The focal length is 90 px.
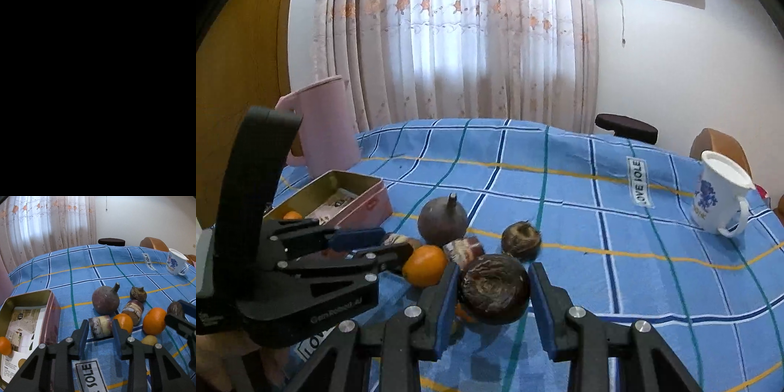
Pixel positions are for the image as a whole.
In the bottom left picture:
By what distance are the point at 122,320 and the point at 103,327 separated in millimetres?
29

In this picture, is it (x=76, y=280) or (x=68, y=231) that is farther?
(x=68, y=231)

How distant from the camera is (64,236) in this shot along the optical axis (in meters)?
1.150

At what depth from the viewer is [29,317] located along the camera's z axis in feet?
0.520

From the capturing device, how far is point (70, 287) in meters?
0.230

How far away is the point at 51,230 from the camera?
3.047ft

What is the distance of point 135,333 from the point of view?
0.132 metres

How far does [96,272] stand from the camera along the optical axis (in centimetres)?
27.8

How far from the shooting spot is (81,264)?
0.995 ft

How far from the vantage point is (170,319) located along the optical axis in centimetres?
8.1

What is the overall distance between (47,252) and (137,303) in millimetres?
1264

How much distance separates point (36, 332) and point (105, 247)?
34.0 cm

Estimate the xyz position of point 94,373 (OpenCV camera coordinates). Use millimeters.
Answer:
(-5, 106, 89)

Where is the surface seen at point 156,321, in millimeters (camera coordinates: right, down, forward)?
(83, 39, 108)

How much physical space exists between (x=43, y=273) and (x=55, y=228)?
112.7cm

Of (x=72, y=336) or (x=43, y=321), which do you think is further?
(x=43, y=321)

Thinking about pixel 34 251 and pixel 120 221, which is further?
pixel 120 221
